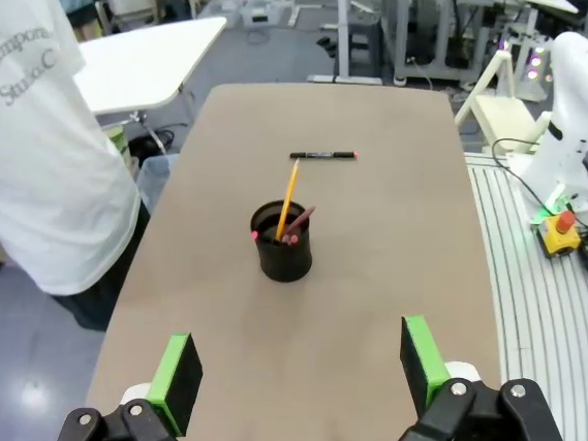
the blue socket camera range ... Not in this picture.
lens-to-point <423, 155> distance ... 72.7 centimetres.
yellow-orange pencil pixel ... <288, 195>
point <10, 272>-point <567, 370> closer to camera ... Point <567, 370>.
